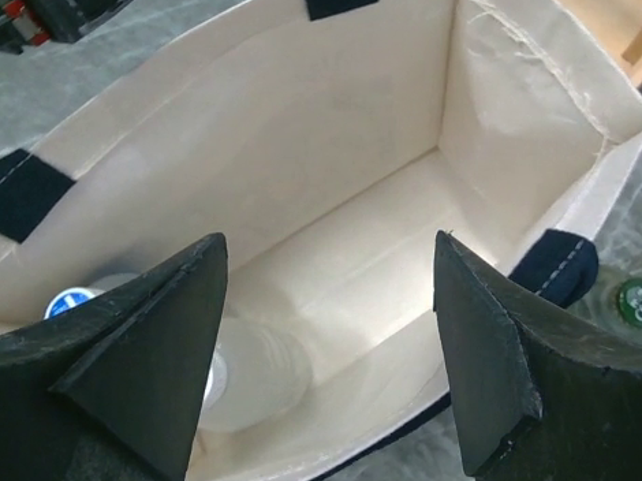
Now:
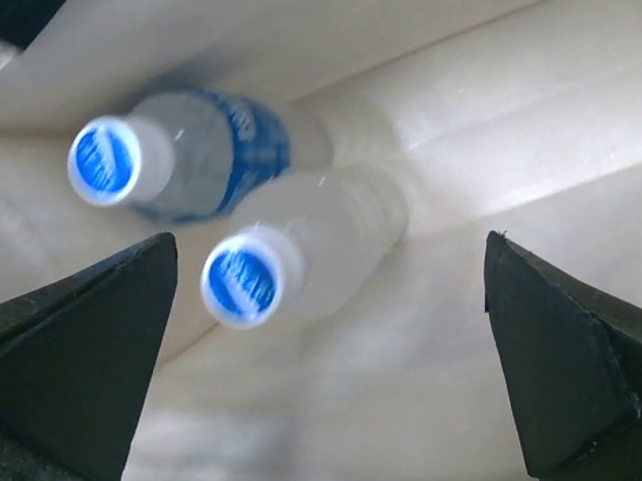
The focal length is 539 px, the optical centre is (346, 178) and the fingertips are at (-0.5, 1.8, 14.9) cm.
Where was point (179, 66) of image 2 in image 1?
[118, 256]
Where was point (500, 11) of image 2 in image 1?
[346, 197]
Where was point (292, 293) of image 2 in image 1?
[217, 394]
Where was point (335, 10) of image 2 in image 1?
[226, 207]
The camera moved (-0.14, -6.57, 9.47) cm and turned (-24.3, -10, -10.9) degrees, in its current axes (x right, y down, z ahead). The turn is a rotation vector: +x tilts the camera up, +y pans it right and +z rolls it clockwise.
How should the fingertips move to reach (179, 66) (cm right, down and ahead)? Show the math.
Same point in image 1: (118, 256)
Lens distortion: small
Corrected for the turn = (118, 256) rotated by (24.3, 10, 10.9) degrees = (227, -10)
Parallax in y = -10 − 66 = -76 px
Pixels from centre = -10 − 178 = -188 px
Depth = (focal length × move down − pixels from centre × move ahead) ÷ parallax = (539 × (-6.57) − (-188) × 9.47) ÷ (-76) = (-3541.23 − (-1780.36)) ÷ (-76) = -1760.87 ÷ (-76) = 23.2 cm
Right of the camera = (x − centre x) × depth ÷ focal length = (179 − 346) × 23.2 ÷ 539 = -7.2 cm
Down from the camera = (y − centre y) × depth ÷ focal length = (66 − 178) × 23.2 ÷ 539 = -4.8 cm
From the fingertips = (right, down, depth) − fingertips = (-7.2, -4.8, 23.2) − (-0.5, 1.8, 14.9) = (-6.7, -6.6, 8.3) cm
Between the fingers? no
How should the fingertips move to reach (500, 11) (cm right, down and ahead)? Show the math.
Same point in image 1: (346, 197)
Lens distortion: small
Corrected for the turn = (346, 197) rotated by (24.3, 10, 10.9) degrees = (465, -34)
Parallax in y = -34 − 11 = -45 px
Pixels from centre = -34 − 178 = -212 px
Depth = (focal length × move down − pixels from centre × move ahead) ÷ parallax = (539 × (-6.57) − (-212) × 9.47) ÷ (-45) = (-3541.23 − (-2007.64)) ÷ (-45) = -1533.59 ÷ (-45) = 34.1 cm
Right of the camera = (x − centre x) × depth ÷ focal length = (500 − 346) × 34.1 ÷ 539 = 9.7 cm
Down from the camera = (y − centre y) × depth ÷ focal length = (11 − 178) × 34.1 ÷ 539 = -10.6 cm
From the fingertips = (right, down, depth) − fingertips = (9.7, -10.6, 34.1) − (-0.5, 1.8, 14.9) = (10.2, -12.4, 19.2) cm
Between the fingers? no
